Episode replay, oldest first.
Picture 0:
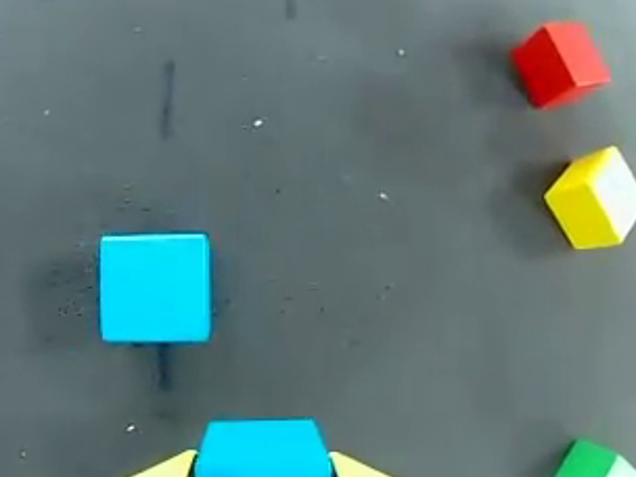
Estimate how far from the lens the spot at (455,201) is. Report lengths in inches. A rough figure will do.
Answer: 7
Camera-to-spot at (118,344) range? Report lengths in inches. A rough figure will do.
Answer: 5
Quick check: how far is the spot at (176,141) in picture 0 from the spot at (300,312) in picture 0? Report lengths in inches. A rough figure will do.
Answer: 3
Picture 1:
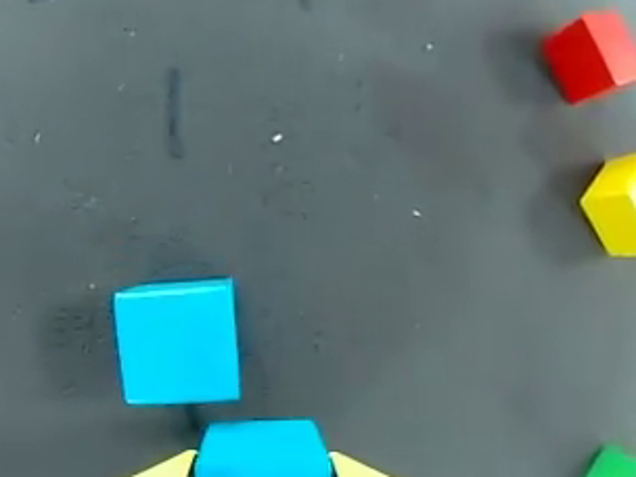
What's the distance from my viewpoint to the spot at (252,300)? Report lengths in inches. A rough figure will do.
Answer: 5
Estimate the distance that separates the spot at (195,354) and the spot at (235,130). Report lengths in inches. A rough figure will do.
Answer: 3
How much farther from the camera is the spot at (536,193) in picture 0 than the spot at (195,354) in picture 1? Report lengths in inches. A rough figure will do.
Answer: 3
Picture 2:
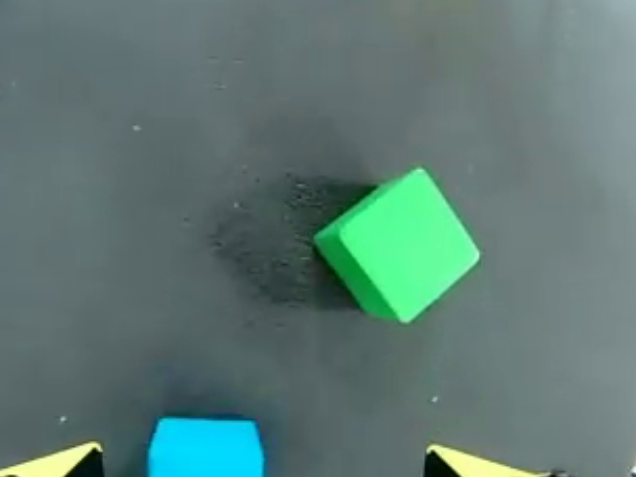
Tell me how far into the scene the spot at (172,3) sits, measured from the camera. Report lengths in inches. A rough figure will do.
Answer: 5
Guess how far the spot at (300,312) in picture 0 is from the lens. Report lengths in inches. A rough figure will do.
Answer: 6
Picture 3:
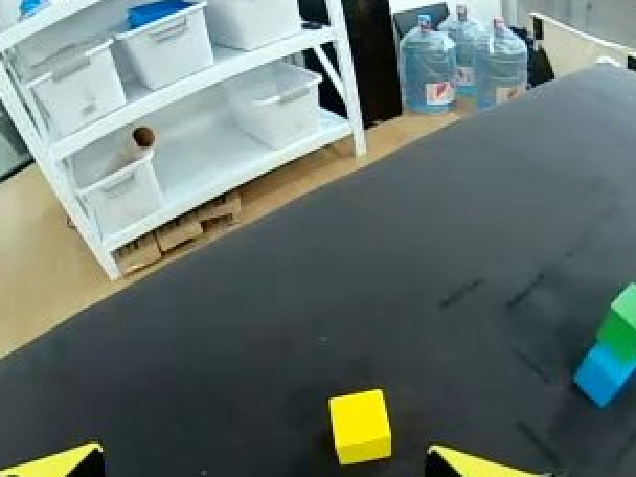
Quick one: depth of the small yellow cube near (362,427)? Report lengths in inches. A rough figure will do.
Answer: 8
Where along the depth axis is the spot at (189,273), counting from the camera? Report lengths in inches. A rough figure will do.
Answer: 14
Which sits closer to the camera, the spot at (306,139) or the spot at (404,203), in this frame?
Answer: spot at (404,203)
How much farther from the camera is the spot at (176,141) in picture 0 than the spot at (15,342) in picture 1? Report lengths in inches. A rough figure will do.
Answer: 1
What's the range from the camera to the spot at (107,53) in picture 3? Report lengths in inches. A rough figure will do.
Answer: 43
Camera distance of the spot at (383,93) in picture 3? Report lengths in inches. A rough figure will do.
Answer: 73
